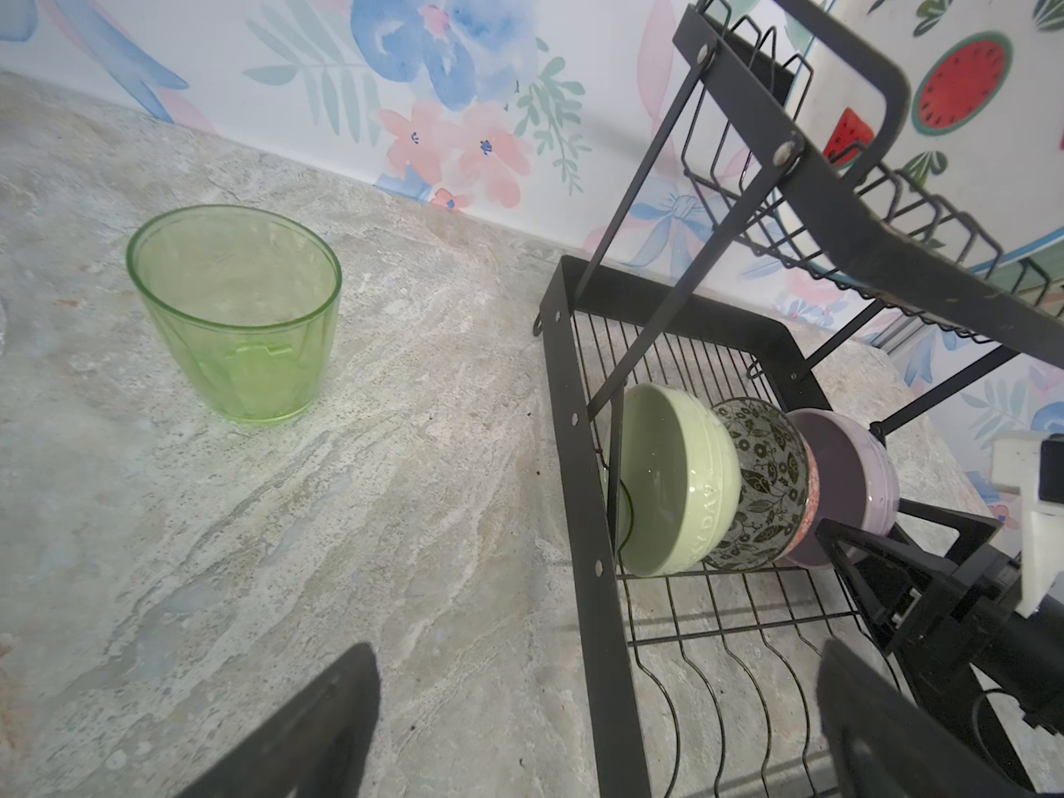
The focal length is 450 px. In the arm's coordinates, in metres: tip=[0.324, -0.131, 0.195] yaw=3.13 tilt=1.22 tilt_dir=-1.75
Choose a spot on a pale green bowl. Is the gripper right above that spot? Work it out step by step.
Pale green bowl: pixel (681, 472)
Where the gripper would land: (439, 761)
Offset right in the picture ≈ 0.088 m
Offset up in the picture ≈ 0.115 m
Picture right, in the arm's axes = (cos(yaw), sin(yaw)) = (cos(3.13), sin(3.13)) = (-1.000, 0.012)
Picture up, in the arm's axes = (-sin(yaw), cos(yaw)) = (-0.012, -1.000)
Move = offset right × picture right + offset up × picture up = 0.088 × (-1.000, 0.012) + 0.115 × (-0.012, -1.000) = (-0.089, -0.114) m
Goal = tip + move = (0.324, -0.131) + (-0.089, -0.114) = (0.235, -0.245) m
Length of the move = √((-0.089)² + (-0.114)²) = 0.145 m
Lined up (within 0.02 m)? 0.145 ≥ 0.02, so no
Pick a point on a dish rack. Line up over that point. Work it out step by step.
Dish rack: pixel (703, 641)
Where the gripper would land: (439, 761)
Offset right in the picture ≈ 0.169 m
Offset up in the picture ≈ 0.069 m
Picture right, in the arm's axes = (cos(yaw), sin(yaw)) = (cos(3.13), sin(3.13)) = (-1.000, 0.012)
Picture up, in the arm's axes = (-sin(yaw), cos(yaw)) = (-0.012, -1.000)
Move = offset right × picture right + offset up × picture up = 0.169 × (-1.000, 0.012) + 0.069 × (-0.012, -1.000) = (-0.170, -0.067) m
Goal = tip + move = (0.324, -0.131) + (-0.170, -0.067) = (0.154, -0.198) m
Length of the move = √((-0.170)² + (-0.067)²) = 0.183 m
Lined up before moving (within 0.02 m)? 0.183 ≥ 0.02, so no
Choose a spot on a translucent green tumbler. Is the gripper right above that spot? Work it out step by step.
Translucent green tumbler: pixel (233, 344)
Where the gripper would land: (439, 761)
Offset right in the picture ≈ -0.137 m
Offset up in the picture ≈ 0.133 m
Picture right, in the arm's axes = (cos(yaw), sin(yaw)) = (cos(3.13), sin(3.13)) = (-1.000, 0.012)
Picture up, in the arm's axes = (-sin(yaw), cos(yaw)) = (-0.012, -1.000)
Move = offset right × picture right + offset up × picture up = -0.137 × (-1.000, 0.012) + 0.133 × (-0.012, -1.000) = (0.135, -0.135) m
Goal = tip + move = (0.324, -0.131) + (0.135, -0.135) = (0.459, -0.266) m
Length of the move = √(0.135² + (-0.135)²) = 0.191 m
Lined up (within 0.02 m)? 0.191 ≥ 0.02, so no
